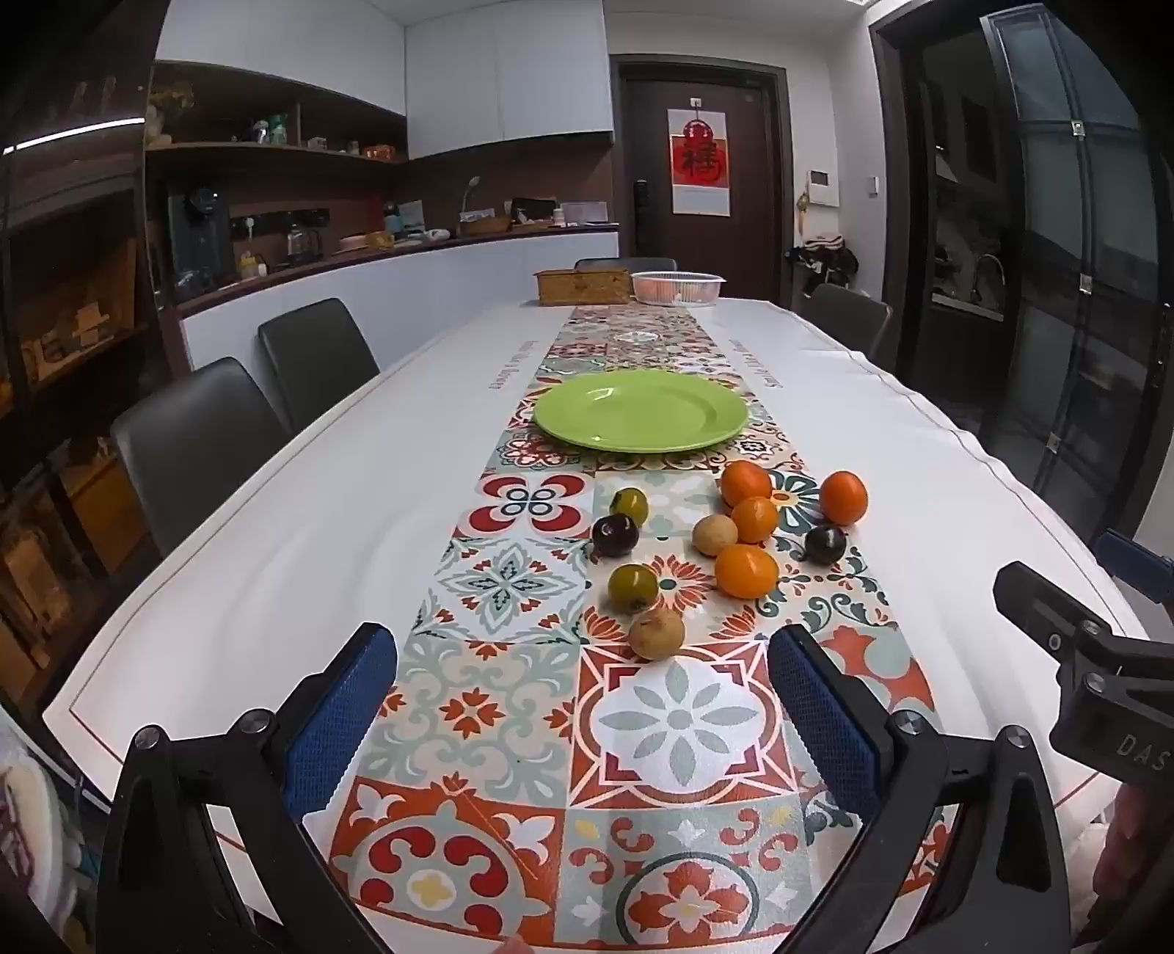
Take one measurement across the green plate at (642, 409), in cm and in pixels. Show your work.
Physical span ≈ 21.7 cm
Edges: (535, 411), (747, 411)
Span in the image = 747 - 535 = 212 px
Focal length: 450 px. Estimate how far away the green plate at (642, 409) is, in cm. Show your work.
Distance from the camera = focal length * physical span / span in the image = 450 * 21.7 / 212 = 46.1 cm
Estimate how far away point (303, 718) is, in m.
0.064
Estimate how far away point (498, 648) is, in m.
0.230
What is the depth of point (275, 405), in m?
0.954
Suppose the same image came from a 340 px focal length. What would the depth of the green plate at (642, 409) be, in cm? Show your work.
Distance from the camera = focal length * physical span / span in the image = 340 * 21.7 / 212 = 34.8 cm
